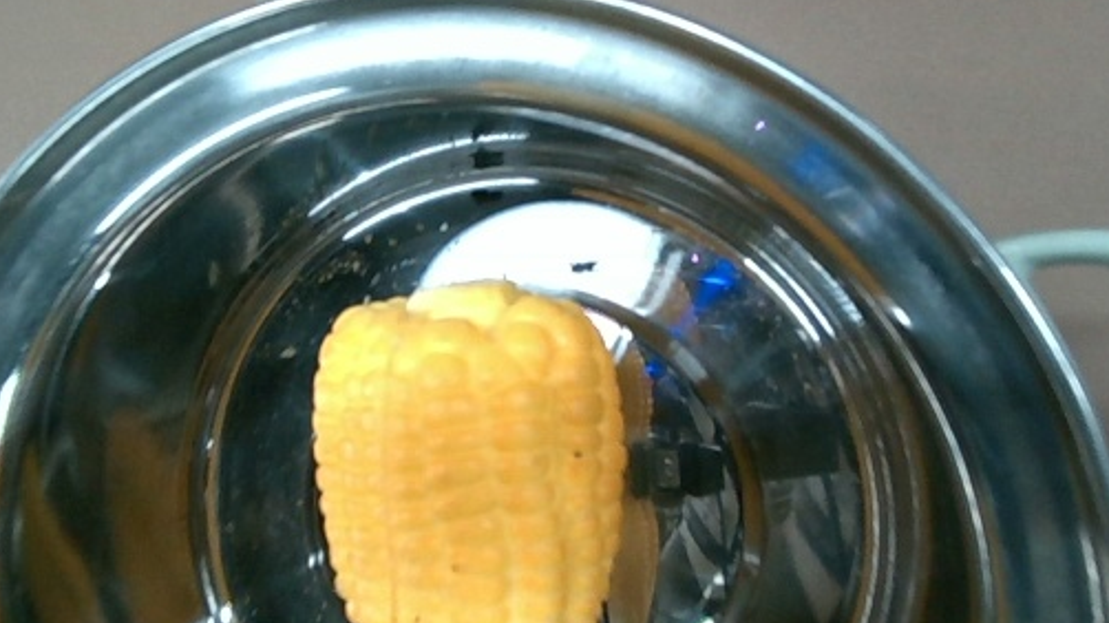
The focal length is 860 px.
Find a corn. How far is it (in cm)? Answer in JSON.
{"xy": [467, 407], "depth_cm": 11.7}
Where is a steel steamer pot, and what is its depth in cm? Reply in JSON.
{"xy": [895, 555], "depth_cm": 17.2}
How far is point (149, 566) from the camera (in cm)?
21.3
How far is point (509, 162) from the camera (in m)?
0.19
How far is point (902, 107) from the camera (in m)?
0.26
